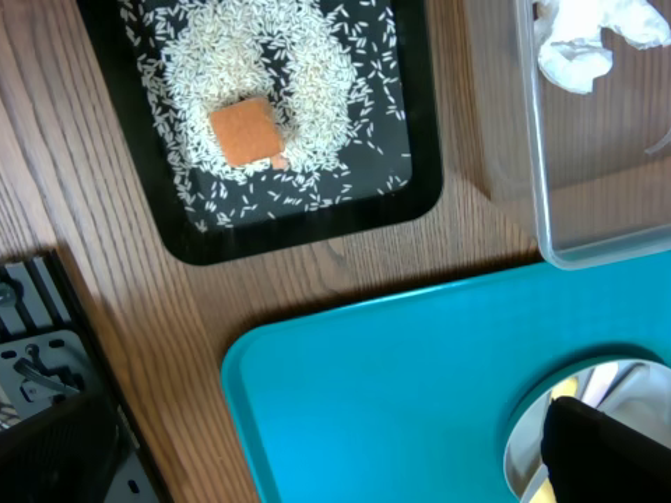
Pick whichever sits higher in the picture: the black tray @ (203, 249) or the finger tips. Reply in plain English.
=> In the picture, the black tray @ (203, 249) appears higher than the finger tips.
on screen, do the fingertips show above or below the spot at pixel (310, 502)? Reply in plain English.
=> In the camera image, the fingertips are above the spot at pixel (310, 502).
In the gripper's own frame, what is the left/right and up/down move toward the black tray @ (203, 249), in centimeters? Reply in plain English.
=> The sideways and vertical offset from the gripper's axis to the black tray @ (203, 249) is 9.1 centimeters to the left and 6.9 centimeters down.
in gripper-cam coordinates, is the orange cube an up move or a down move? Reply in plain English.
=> From the wrist cam's viewpoint, getting the tool on the orange cube means going up.
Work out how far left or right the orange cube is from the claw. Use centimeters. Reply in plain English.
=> To line the gripper up with the orange cube, it needs to move 5.4 centimeters to the left.
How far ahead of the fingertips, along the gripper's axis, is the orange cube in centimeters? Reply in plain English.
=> The along-axis distance from the fingertips to the orange cube works out to 21.8 centimeters.
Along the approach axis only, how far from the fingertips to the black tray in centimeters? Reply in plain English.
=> Ignoring sideways offset, the black tray is ahead of the fingertips along the gripper's axis by 22.2 centimeters.
